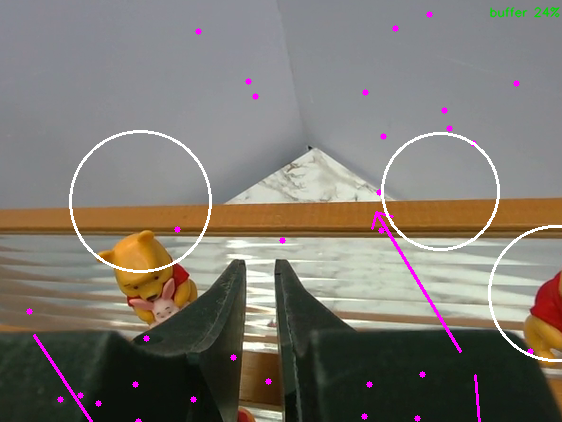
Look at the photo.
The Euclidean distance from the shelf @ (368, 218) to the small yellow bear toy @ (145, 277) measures one hundred seven millimetres.
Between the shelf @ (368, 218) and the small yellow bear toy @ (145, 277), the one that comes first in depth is the small yellow bear toy.
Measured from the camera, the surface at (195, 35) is five hundred sixteen millimetres away.
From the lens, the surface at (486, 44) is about three hundred thirty-eight millimetres away.
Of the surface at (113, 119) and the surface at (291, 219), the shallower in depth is the surface at (291, 219).
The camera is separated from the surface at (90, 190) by five hundred forty-two millimetres.
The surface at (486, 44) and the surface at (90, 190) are five hundred twenty-three millimetres apart.
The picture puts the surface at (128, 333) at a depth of one hundred eighty-one millimetres.
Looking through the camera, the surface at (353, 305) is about one hundred seventy-two millimetres away.
